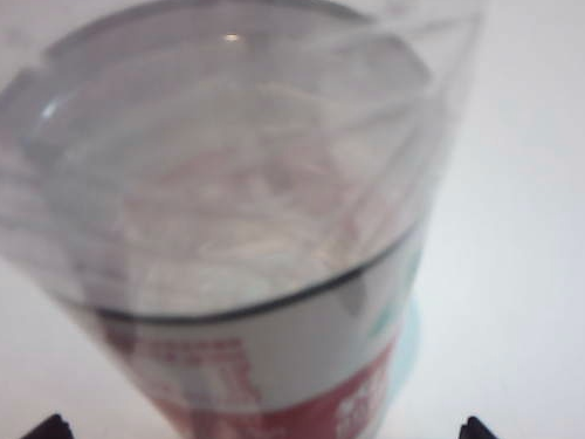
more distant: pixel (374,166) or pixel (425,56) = pixel (425,56)
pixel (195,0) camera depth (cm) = 32
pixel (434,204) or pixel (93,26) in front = pixel (434,204)
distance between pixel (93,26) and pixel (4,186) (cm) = 12
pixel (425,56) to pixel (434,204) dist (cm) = 10
